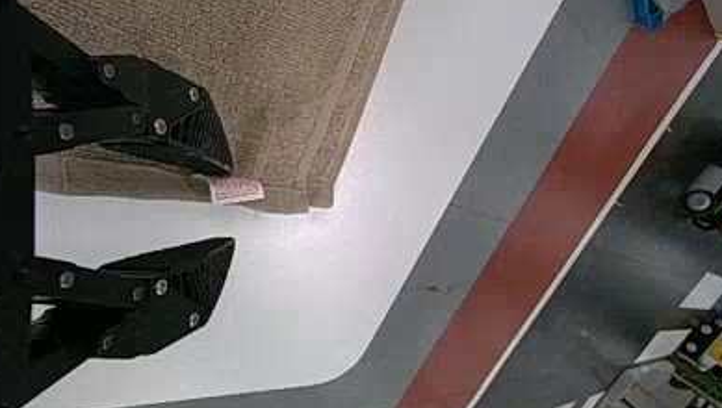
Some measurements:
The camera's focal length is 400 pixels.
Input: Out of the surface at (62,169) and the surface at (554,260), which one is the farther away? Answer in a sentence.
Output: The surface at (554,260) is the farther one.
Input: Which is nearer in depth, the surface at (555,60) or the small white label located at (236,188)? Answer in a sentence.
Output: That's the small white label located at (236,188).
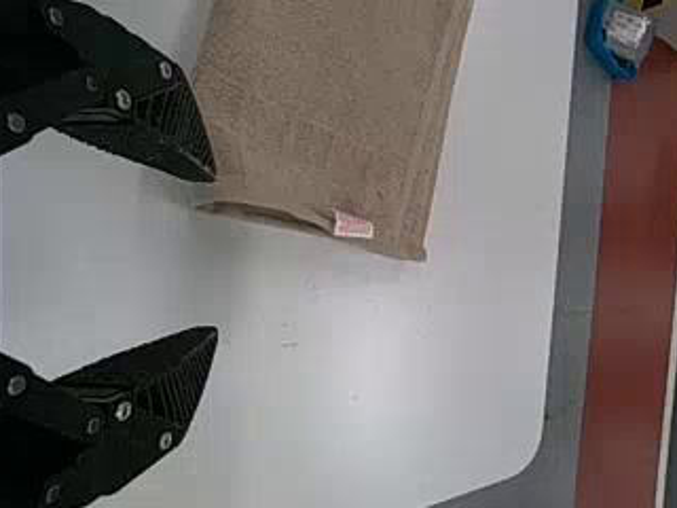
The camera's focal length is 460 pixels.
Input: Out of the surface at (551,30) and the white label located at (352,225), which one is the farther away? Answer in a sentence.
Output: The surface at (551,30) is the farther one.
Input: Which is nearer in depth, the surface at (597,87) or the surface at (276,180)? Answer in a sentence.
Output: That's the surface at (276,180).
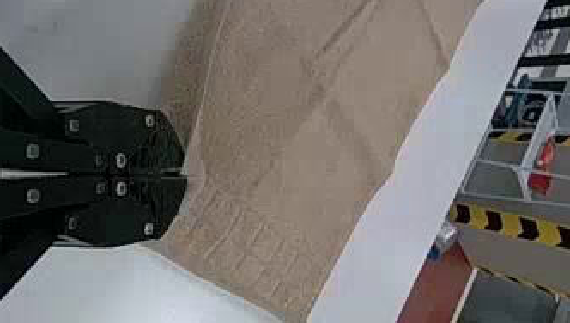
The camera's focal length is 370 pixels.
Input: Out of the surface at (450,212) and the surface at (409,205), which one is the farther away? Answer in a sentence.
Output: The surface at (450,212) is the farther one.
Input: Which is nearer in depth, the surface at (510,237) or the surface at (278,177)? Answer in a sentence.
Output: That's the surface at (278,177).
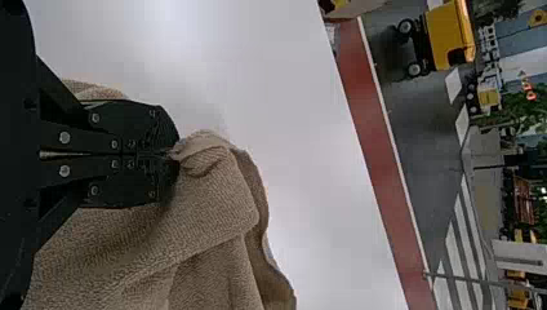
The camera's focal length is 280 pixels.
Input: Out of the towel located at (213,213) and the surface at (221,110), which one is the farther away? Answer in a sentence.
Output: The surface at (221,110) is the farther one.
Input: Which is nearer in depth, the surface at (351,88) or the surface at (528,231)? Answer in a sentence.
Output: That's the surface at (351,88).
